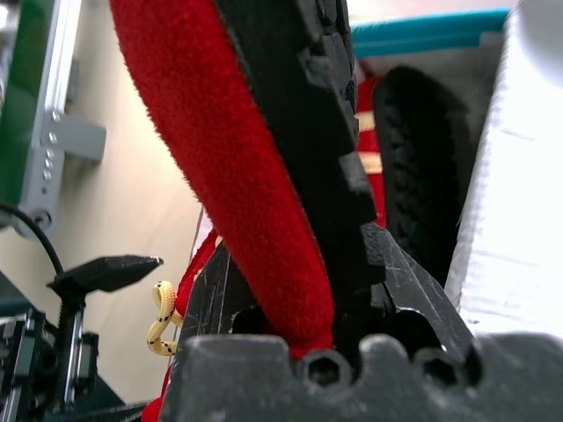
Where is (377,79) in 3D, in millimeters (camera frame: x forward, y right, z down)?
(185, 53, -70)

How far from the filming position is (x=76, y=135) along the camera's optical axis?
1.234ft

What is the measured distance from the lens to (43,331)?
0.673 feet

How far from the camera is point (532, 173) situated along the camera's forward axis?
0.444 feet

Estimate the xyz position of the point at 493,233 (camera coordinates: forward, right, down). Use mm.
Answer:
(134, 84, 9)

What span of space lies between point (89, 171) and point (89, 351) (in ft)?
0.831

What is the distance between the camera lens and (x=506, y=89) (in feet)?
0.477

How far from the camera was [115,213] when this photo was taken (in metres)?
0.375

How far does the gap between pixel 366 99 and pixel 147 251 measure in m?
0.256

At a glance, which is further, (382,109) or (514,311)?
(382,109)

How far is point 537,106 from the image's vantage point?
0.463 feet

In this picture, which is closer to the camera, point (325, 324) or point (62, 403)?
point (325, 324)

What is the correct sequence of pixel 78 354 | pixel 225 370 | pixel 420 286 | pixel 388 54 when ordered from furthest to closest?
pixel 78 354 → pixel 388 54 → pixel 420 286 → pixel 225 370

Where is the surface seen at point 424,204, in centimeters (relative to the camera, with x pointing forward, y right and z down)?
(17.5, 7.4, -0.3)

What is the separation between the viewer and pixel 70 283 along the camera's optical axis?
8.66 inches

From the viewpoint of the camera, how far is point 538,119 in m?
0.140

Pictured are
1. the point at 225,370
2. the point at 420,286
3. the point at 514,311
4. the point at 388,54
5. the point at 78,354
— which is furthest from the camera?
the point at 78,354

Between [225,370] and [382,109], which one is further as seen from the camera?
[382,109]

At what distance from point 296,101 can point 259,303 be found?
34mm

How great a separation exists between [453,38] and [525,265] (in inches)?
4.19

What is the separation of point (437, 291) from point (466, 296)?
78 millimetres

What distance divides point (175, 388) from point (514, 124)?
159 mm

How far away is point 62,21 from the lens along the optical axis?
0.393m
